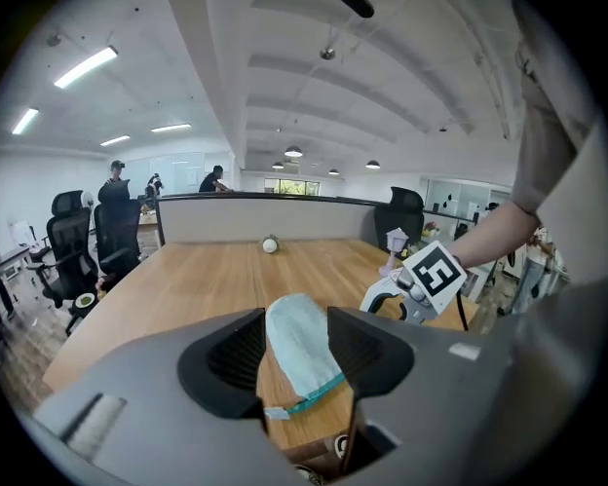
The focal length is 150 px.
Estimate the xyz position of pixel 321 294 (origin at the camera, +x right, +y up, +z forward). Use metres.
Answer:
(0.051, -0.155, 0.426)

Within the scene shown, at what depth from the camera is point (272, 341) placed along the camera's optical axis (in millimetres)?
238

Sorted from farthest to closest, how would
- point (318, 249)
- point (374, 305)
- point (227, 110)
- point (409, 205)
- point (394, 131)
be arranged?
point (394, 131) > point (227, 110) > point (409, 205) > point (318, 249) > point (374, 305)

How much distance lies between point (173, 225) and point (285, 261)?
65.7 centimetres

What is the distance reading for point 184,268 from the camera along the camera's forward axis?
457 mm

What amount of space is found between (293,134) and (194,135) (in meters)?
3.575

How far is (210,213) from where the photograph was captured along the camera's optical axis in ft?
2.263

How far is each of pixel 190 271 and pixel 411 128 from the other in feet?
20.646

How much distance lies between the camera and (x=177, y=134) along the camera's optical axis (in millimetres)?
3248

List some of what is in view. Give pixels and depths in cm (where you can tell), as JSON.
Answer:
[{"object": "white ribbed ceiling", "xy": [399, 110]}, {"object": "grey partition", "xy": [284, 219], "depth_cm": 83.6}]

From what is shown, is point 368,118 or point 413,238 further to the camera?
point 368,118

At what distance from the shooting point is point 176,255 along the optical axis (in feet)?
1.758

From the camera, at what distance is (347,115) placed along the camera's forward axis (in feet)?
11.591

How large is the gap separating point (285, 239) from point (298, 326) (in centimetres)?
66.2

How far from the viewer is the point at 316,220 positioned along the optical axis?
90.6 cm

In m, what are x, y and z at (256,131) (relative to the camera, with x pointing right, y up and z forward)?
(-1.717, 4.101, 4.449)

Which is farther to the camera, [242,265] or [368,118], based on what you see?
[368,118]

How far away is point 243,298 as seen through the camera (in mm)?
373
